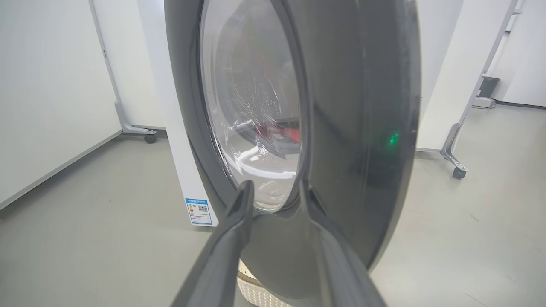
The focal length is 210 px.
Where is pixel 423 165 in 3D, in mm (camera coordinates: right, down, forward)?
(808, 6, 1110)

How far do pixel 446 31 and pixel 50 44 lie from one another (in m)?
1.240

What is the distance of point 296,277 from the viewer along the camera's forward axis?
6.39 inches

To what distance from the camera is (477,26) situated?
0.794 meters

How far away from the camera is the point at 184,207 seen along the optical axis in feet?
2.502

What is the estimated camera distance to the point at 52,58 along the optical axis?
752 mm

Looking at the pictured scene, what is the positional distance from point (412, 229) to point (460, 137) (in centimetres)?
124.1

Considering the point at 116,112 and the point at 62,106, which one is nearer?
the point at 62,106

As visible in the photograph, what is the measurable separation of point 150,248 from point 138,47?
2.976 feet

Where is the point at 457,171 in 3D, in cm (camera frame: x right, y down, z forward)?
(91.0, 3.5, 101.1)

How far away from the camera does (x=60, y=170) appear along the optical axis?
0.844m

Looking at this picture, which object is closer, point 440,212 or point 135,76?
point 440,212

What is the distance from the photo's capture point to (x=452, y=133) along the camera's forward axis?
1.054m

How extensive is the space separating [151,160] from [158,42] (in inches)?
30.59

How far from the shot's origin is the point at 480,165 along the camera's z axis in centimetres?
114.0

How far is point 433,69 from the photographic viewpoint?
387 mm

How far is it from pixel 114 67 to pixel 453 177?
5.851ft

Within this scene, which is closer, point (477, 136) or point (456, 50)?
point (456, 50)

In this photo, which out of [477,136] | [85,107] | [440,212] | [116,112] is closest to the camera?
[440,212]

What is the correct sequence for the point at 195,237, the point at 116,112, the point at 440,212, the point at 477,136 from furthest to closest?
the point at 477,136, the point at 116,112, the point at 440,212, the point at 195,237

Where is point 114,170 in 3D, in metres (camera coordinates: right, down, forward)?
(-0.737, 0.031, 0.945)

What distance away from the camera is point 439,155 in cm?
122.6

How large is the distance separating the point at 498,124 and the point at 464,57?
5.204 ft
